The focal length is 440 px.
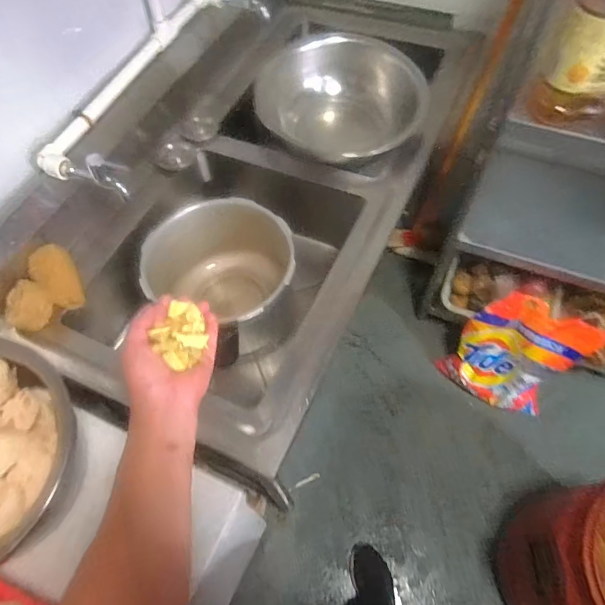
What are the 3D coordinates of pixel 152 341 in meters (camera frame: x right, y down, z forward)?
(-0.160, 0.042, 0.467)

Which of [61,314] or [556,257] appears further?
[556,257]

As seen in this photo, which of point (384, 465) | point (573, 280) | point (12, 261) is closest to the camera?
point (12, 261)

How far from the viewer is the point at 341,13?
1.304 metres

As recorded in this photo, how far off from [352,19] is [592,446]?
1.574 m

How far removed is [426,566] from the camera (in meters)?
1.270

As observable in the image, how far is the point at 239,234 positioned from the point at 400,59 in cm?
53.3

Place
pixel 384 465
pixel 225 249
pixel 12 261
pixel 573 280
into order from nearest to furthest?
pixel 12 261, pixel 225 249, pixel 573 280, pixel 384 465

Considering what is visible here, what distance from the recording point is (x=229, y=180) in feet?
3.462

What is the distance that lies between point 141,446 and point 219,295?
25.81 inches

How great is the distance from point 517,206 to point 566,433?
0.787 m

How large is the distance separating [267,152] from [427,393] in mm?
988

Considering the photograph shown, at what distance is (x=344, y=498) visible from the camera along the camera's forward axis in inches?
53.63

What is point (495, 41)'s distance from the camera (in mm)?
1197

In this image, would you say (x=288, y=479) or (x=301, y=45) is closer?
(x=301, y=45)

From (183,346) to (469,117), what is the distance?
1175 millimetres

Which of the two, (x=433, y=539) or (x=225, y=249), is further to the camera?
(x=433, y=539)

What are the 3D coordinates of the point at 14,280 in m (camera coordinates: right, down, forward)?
(-0.491, -0.035, 0.749)

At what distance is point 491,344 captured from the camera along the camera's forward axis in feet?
4.674

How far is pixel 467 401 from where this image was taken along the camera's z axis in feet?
5.146

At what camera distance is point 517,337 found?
135.8 cm

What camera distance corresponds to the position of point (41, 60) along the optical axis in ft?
2.793

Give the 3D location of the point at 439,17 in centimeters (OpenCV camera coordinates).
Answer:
(36.2, -75.2, 125.9)
